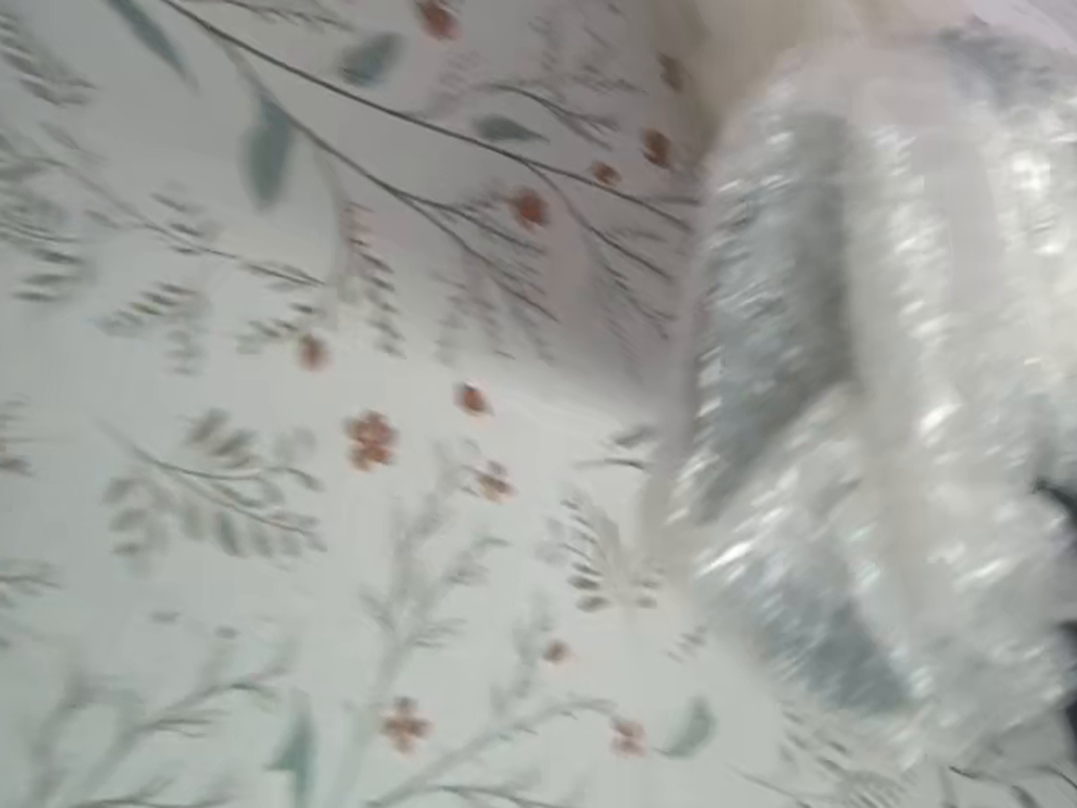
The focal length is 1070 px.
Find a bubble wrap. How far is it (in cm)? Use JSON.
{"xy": [953, 339], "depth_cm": 22.0}
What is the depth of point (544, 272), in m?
0.370
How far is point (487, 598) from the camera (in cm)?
32.6
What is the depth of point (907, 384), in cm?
21.6
